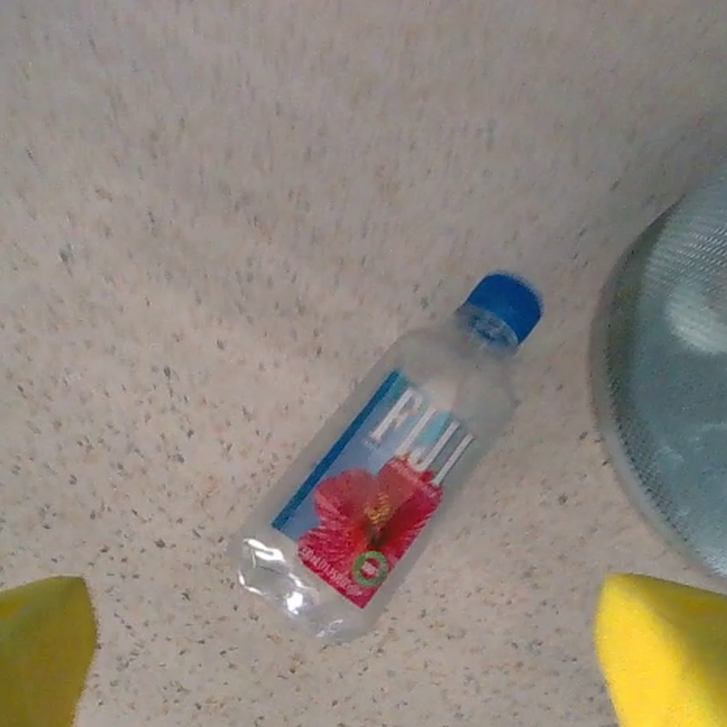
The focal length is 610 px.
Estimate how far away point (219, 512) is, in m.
0.264
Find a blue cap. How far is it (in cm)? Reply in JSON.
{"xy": [507, 300], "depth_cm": 25.7}
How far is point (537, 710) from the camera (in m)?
0.262
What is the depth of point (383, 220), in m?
0.299
